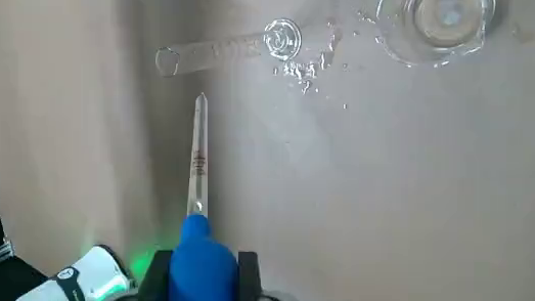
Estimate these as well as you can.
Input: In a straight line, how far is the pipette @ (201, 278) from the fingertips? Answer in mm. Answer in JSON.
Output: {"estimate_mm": 27}
